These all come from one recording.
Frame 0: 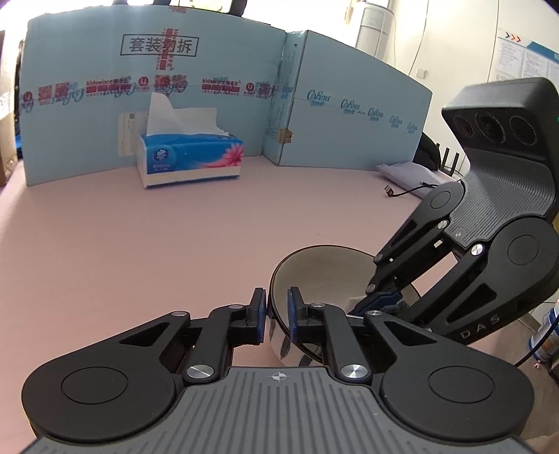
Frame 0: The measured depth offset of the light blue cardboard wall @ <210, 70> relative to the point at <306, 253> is 183 mm.
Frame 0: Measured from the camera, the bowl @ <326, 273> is 200 mm away.
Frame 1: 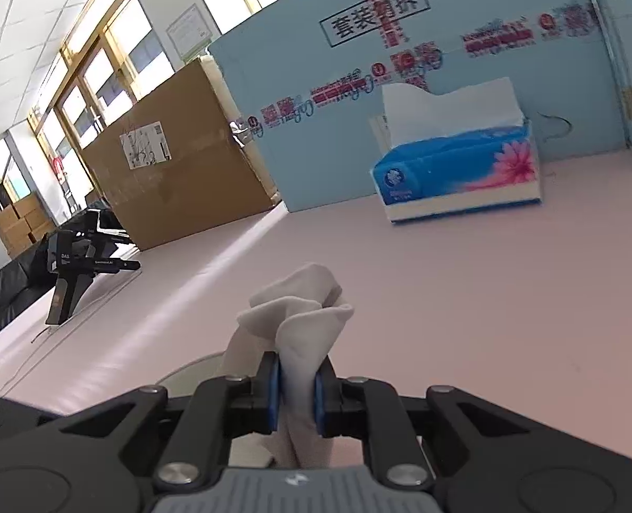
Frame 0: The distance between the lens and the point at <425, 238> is 148 mm.
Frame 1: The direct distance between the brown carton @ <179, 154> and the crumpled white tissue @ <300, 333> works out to 609 mm.
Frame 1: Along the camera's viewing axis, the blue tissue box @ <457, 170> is 319 mm out.
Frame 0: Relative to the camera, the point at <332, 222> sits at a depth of 354 mm.
